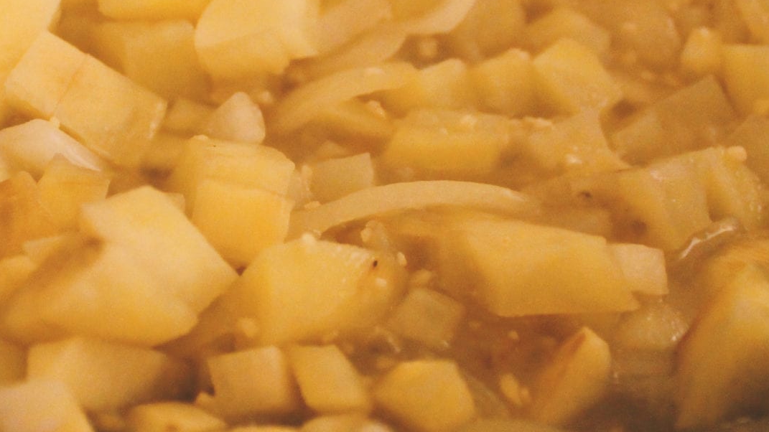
sensor-to-spot at x=256, y=29 distance - 30.0 centimetres
the spot at x=538, y=391 camera distance - 25.6 centimetres
the sliced onion near x=411, y=199 camera range - 27.9 centimetres
distance from the spot at x=393, y=318 to the sliced onion near x=411, y=199 - 2.5 centimetres
distance the spot at x=538, y=391 to the spot at x=242, y=381 - 5.1 centimetres
